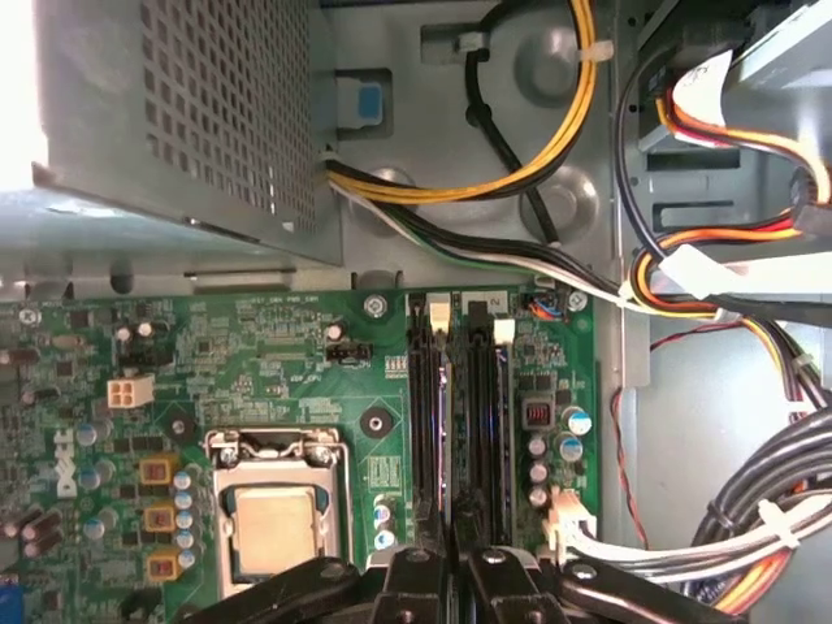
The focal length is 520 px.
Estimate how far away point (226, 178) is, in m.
0.092
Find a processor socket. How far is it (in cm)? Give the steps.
Position in the image: (278, 477)
Edges: (216, 513), (340, 501)
Size in the image = √((340 - 216)² + (513 - 501)²) = 125 px
Real size ≈ 4.6 cm
Depth = focal length × real size / size in the image = 520 × 4.6 / 125 = 19.1 cm
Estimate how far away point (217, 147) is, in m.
0.088
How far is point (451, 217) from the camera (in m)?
0.193
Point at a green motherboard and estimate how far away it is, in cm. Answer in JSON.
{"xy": [143, 406], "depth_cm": 19.4}
